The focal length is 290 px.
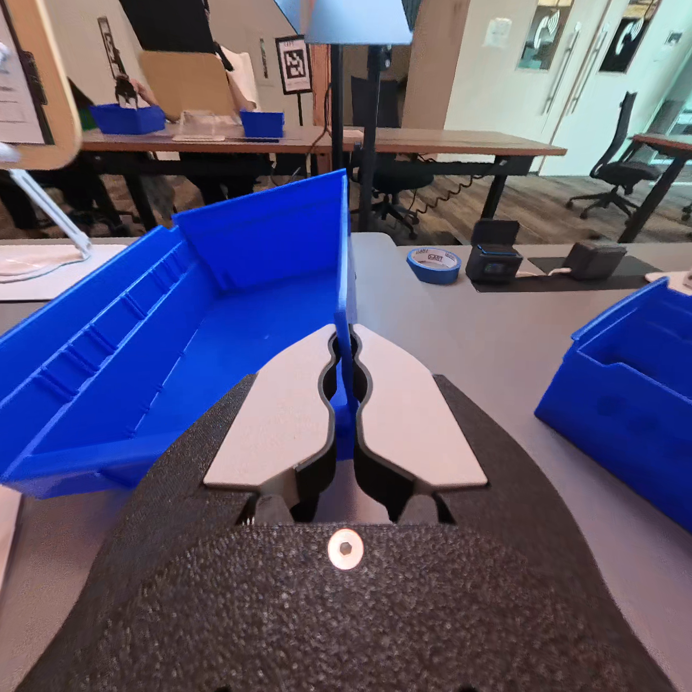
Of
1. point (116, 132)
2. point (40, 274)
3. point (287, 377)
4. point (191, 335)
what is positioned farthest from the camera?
point (116, 132)

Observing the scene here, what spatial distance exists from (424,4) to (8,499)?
19.146ft

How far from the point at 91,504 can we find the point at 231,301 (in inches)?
9.43

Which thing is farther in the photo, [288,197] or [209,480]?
[288,197]

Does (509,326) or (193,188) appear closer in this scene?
(509,326)

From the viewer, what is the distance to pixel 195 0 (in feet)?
3.518

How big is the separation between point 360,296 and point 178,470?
354 mm

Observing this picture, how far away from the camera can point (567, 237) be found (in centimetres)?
258.3

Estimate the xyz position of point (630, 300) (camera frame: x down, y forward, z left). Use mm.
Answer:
(-45, 284, -279)

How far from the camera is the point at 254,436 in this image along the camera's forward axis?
0.074 meters

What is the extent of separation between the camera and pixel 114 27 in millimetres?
2971

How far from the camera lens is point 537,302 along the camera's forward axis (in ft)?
1.520

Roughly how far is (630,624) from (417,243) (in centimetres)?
244.3

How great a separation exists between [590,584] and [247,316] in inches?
13.06

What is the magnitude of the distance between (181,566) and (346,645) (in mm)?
28

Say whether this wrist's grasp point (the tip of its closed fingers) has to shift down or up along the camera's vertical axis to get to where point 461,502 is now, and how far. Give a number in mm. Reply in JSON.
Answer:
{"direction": "down", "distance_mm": 41}

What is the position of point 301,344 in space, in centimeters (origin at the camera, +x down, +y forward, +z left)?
(-0.1, 11.1, 1.7)

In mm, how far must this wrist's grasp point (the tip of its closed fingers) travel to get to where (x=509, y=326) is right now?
357

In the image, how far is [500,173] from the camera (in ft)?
5.265

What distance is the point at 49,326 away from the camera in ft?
0.652

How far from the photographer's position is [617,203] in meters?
2.989

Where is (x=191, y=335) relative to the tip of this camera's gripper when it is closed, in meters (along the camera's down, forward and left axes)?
(-0.003, 0.177, 0.170)

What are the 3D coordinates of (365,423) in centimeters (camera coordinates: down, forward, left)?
(2.1, 7.8, -0.5)

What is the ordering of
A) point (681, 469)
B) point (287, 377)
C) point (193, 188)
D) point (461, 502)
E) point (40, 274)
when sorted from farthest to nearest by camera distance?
point (193, 188), point (40, 274), point (681, 469), point (287, 377), point (461, 502)

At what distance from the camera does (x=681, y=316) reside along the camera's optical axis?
0.310 metres

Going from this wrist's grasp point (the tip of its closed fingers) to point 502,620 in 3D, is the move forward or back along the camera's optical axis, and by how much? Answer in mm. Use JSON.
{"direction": "back", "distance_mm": 102}

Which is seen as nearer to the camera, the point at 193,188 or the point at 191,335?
the point at 191,335
